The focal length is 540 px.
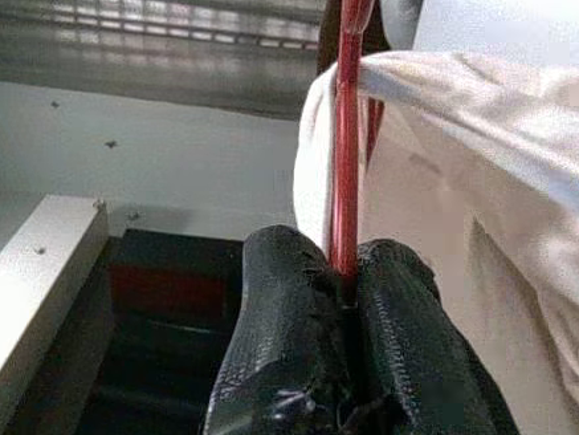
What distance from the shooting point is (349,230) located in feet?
0.294

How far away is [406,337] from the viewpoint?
6.6cm

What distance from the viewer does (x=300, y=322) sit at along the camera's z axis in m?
0.067

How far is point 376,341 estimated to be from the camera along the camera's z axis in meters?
0.067

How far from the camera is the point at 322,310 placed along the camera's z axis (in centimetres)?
7.0

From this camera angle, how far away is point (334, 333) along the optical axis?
2.67 inches
